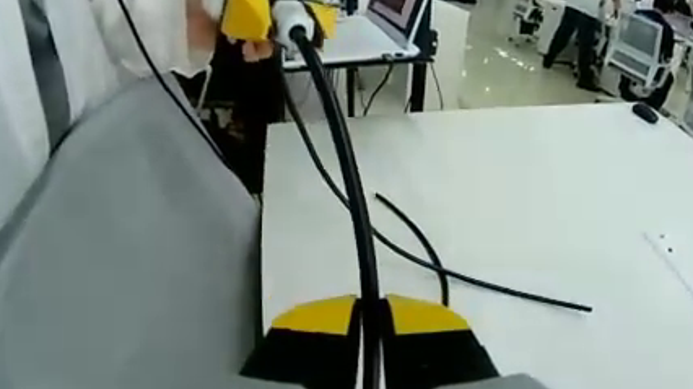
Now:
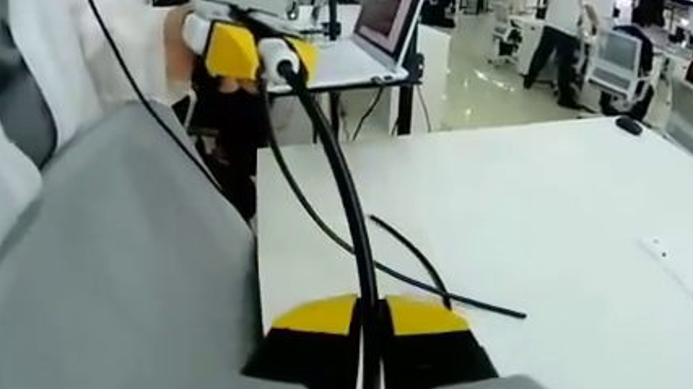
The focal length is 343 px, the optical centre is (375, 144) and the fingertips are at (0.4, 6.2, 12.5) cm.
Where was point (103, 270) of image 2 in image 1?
[110, 246]
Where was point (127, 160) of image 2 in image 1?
[138, 135]
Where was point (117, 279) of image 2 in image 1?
[123, 254]
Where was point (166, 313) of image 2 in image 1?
[168, 289]
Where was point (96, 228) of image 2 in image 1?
[105, 203]
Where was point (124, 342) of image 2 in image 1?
[126, 317]
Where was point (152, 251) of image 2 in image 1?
[157, 227]
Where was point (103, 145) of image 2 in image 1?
[114, 120]
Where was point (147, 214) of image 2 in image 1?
[154, 189]
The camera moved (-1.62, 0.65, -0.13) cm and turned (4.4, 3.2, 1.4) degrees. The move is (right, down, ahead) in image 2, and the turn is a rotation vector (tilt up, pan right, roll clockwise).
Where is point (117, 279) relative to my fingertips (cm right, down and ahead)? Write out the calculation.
Match in image 1: (123, 254)
Lens distortion: large, but it mostly cancels out here
Without the rotation = (123, 254) rotated by (-4.4, -3.2, -1.4) degrees = (87, 297)
Disparity in x = 87 − 117 = -30 px
Pixels from centre = 87 − 375 = -288 px
Depth = (focal length × move right − pixels from centre × move ahead) ÷ disparity = (343 × (-1.62) − (-288) × (-0.13)) ÷ (-30) = (-555.66 − 37.44) ÷ (-30) = -593.1 ÷ (-30) = 19.8 cm
Right of the camera ≈ -20.3 cm
Down from the camera ≈ 10.6 cm
Offset = (right, down, depth) − fingertips = (-20.3, 10.6, 19.8) − (0.4, 6.2, 12.5) = (-20.7, 4.4, 7.3) cm
Between the fingers? no
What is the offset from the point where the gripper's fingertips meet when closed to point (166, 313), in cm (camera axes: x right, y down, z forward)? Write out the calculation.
Match in image 1: (168, 289)
Lens distortion: too large to triangulate
Estimated depth ≈ 22.4 cm
Right of the camera ≈ -17.6 cm
Down from the camera ≈ 14.3 cm
Offset = (right, down, depth) − fingertips = (-17.6, 14.3, 22.4) − (0.4, 6.2, 12.5) = (-18.0, 8.1, 9.9) cm
Between the fingers? no
